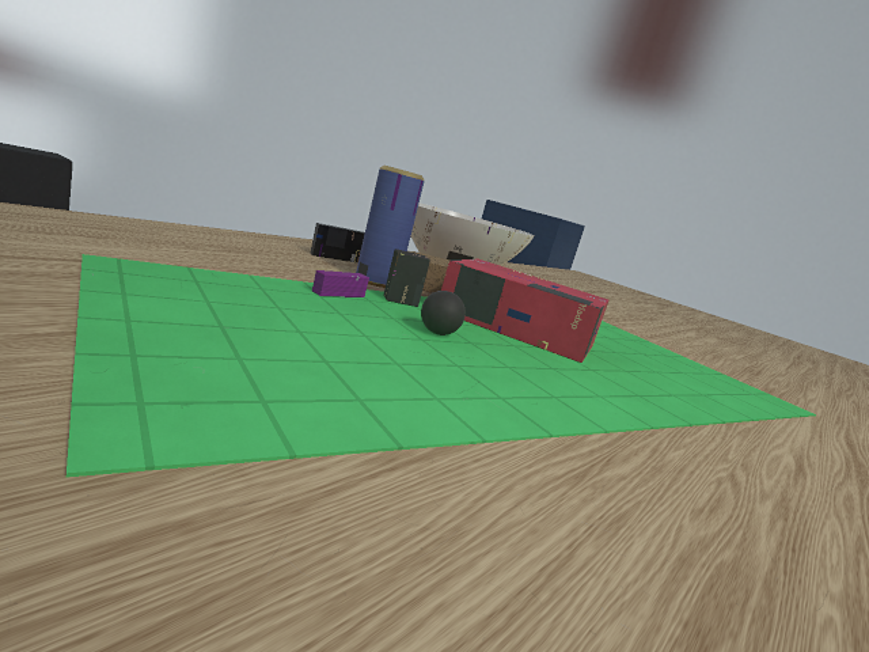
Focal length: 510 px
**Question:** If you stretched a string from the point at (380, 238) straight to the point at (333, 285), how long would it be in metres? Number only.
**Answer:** 0.117

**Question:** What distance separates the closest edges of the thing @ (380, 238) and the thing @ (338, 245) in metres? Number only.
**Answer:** 0.079

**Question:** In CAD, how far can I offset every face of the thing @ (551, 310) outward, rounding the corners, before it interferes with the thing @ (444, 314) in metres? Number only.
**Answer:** 0.061

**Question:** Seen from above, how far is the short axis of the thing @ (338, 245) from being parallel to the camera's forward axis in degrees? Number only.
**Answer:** 31

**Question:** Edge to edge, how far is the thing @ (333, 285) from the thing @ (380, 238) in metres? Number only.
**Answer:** 0.066

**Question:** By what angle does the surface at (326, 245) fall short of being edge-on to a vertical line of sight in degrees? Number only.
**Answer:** 0

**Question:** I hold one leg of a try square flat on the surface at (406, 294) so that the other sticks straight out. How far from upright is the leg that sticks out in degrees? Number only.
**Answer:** 90

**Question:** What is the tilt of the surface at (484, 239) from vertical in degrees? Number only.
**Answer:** 29

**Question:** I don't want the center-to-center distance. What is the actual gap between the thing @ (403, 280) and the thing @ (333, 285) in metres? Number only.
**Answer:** 0.024

